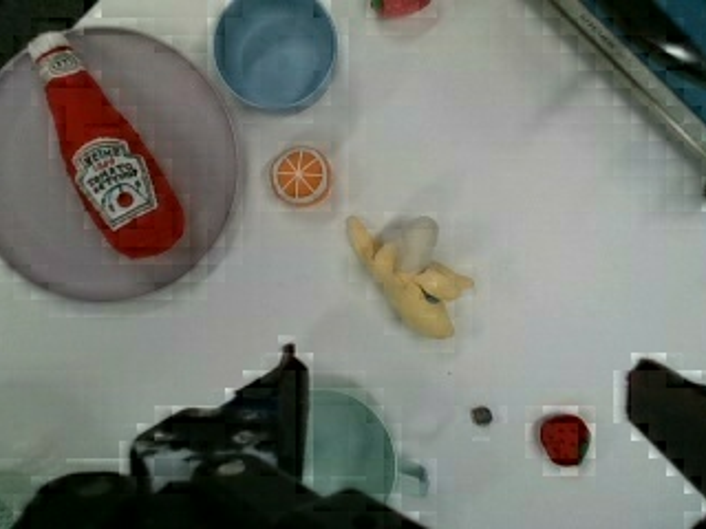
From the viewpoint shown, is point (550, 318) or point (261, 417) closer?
point (261, 417)

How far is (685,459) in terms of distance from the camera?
14.8 cm

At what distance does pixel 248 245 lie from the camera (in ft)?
1.984

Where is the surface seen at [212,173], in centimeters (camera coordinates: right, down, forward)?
(-12.4, -8.1, 59.7)

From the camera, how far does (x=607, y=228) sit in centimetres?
63.5

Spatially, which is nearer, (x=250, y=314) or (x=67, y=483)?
(x=67, y=483)

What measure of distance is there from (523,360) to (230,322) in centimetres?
26.9

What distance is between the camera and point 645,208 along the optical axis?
0.638m

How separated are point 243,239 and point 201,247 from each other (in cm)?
3.8

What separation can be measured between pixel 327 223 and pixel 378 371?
14.1cm

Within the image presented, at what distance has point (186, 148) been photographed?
23.43 inches

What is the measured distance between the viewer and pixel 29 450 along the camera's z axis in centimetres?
59.3

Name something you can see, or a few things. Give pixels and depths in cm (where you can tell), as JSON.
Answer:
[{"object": "large white flat tabletop", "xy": [561, 221], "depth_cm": 63.1}, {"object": "small red strawberry", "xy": [563, 437], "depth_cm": 61.2}, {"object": "small blue bowl", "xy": [274, 51], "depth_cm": 59.7}, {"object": "round orange slice", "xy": [301, 175], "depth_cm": 59.6}, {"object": "small pale yellow-cream toy banana", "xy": [413, 283]}, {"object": "red ketchup bottle", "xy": [111, 166], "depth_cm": 52.3}]

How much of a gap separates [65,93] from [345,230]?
10.09 inches

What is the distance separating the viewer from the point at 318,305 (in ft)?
2.008

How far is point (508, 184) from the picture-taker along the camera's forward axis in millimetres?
625

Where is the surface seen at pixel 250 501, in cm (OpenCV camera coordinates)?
(-1.4, 3.3, 9.4)
